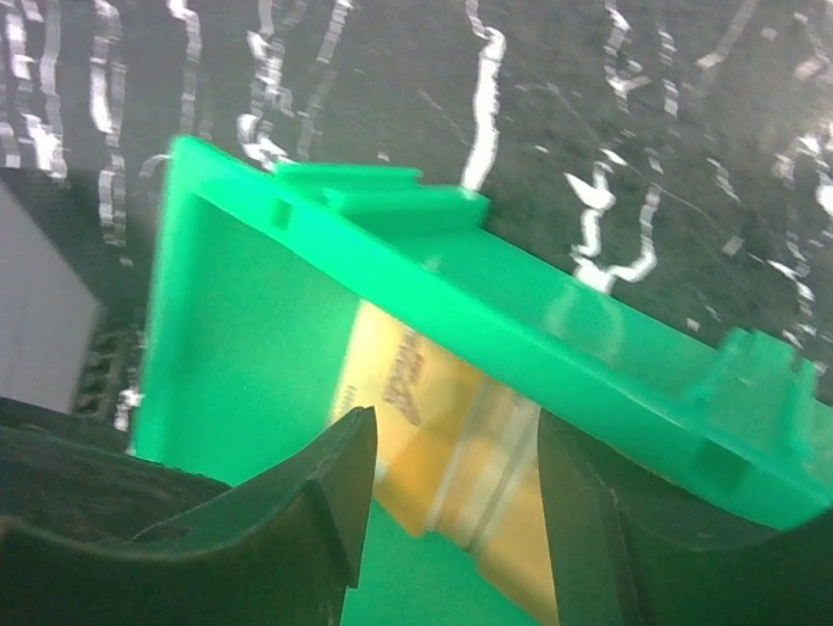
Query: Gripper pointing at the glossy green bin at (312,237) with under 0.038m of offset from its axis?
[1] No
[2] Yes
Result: 1
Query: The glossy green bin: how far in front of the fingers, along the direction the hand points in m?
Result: 0.008m.
